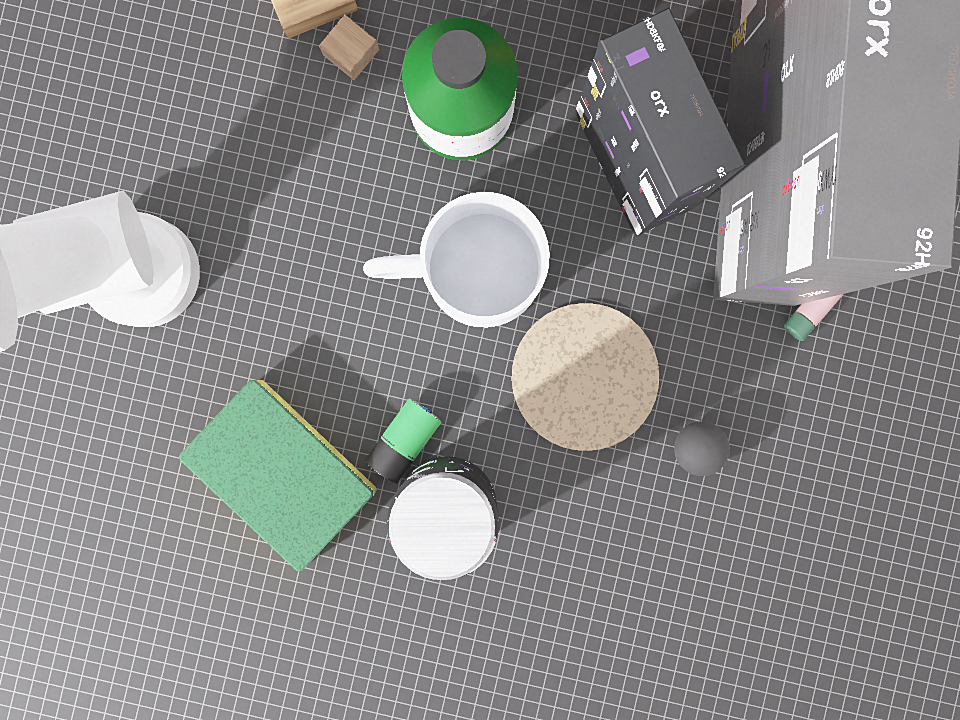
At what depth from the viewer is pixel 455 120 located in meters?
0.77

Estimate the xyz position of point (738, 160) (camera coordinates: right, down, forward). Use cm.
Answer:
(13.4, -10.3, 68.6)

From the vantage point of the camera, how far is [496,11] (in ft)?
2.87

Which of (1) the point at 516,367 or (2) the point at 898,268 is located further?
(1) the point at 516,367

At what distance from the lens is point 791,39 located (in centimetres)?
69.1

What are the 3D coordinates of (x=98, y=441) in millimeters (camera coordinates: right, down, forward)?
(-250, 53, 869)

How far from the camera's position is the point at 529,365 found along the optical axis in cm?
86.6

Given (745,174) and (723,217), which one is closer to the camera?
(745,174)

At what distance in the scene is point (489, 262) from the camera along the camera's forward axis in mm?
867

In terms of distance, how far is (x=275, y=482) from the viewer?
0.83m

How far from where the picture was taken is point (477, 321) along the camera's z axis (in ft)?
2.59

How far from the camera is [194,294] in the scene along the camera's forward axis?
86.5 cm

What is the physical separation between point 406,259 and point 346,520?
170 millimetres

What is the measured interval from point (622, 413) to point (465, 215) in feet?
0.54

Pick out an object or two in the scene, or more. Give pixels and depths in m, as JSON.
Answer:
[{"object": "box", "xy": [655, 123], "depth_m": 0.686}, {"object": "ball", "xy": [701, 448], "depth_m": 0.834}]

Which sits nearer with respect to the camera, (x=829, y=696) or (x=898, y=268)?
(x=898, y=268)

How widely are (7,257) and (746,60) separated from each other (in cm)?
47.2

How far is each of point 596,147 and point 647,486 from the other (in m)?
0.22
